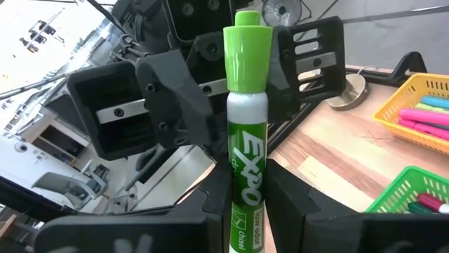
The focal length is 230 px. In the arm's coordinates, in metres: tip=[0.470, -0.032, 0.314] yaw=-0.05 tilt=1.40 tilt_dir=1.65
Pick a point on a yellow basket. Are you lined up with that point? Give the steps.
Yellow basket: pixel (421, 105)
Where the gripper would land, going straight down: below the image
Gap right in the image ≈ 0.193 m
Gap up in the image ≈ 0.265 m
Image right, in the arm's axes = (cos(yaw), sin(yaw)) = (cos(-0.05), sin(-0.05)) = (0.999, -0.050)
Image up, in the arm's axes = (-sin(yaw), cos(yaw)) = (0.050, 0.999)
Move = gap right × image right + gap up × image up = 0.193 × (0.999, -0.050) + 0.265 × (0.050, 0.999) = (0.206, 0.255) m
Goal = tip + move = (0.470, -0.032) + (0.206, 0.255) = (0.676, 0.223) m
Distance to move = √(0.206² + 0.255²) = 0.328 m
Lined up (within 0.02 m)? 0.328 ≥ 0.02, so no
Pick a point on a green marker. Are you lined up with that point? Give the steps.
Green marker: pixel (245, 133)
Where the gripper would land, going straight down: below the image
Gap right in the image ≈ 0.013 m
Gap up in the image ≈ -0.009 m, after correcting for the viewing angle (in raw pixels, the point is above the landing spot)
Image right, in the arm's axes = (cos(yaw), sin(yaw)) = (cos(-0.05), sin(-0.05)) = (0.999, -0.050)
Image up, in the arm's axes = (-sin(yaw), cos(yaw)) = (0.050, 0.999)
Move = gap right × image right + gap up × image up = 0.013 × (0.999, -0.050) + (-0.009) × (0.050, 0.999) = (0.013, -0.010) m
Goal = tip + move = (0.470, -0.032) + (0.013, -0.010) = (0.483, -0.042) m
Distance to move = √(0.013² + (-0.010)²) = 0.016 m
Lined up (within 0.02 m)? 0.016 < 0.02, so yes
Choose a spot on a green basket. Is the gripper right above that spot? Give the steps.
Green basket: pixel (414, 193)
Where the gripper would land, going straight down: below the image
Gap right in the image ≈ 0.092 m
Gap up in the image ≈ 0.133 m
Image right, in the arm's axes = (cos(yaw), sin(yaw)) = (cos(-0.05), sin(-0.05)) = (0.999, -0.050)
Image up, in the arm's axes = (-sin(yaw), cos(yaw)) = (0.050, 0.999)
Move = gap right × image right + gap up × image up = 0.092 × (0.999, -0.050) + 0.133 × (0.050, 0.999) = (0.099, 0.128) m
Goal = tip + move = (0.470, -0.032) + (0.099, 0.128) = (0.569, 0.096) m
Distance to move = √(0.099² + 0.128²) = 0.162 m
Lined up (within 0.02 m)? 0.162 ≥ 0.02, so no
